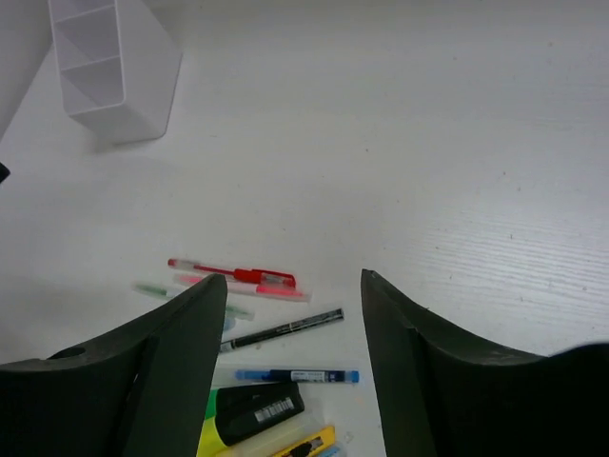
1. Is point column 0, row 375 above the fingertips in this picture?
No.
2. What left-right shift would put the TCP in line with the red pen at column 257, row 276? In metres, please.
0.04 m to the left or so.
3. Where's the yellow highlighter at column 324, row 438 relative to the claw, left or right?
From what I can see, right.
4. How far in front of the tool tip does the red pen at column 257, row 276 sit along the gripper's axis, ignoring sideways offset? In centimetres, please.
12 cm more.
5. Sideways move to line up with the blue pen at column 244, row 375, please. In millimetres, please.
Looks like 50 mm to the left.
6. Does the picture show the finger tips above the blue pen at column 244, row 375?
Yes.
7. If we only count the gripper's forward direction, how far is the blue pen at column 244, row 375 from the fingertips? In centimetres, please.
It's 4 cm.
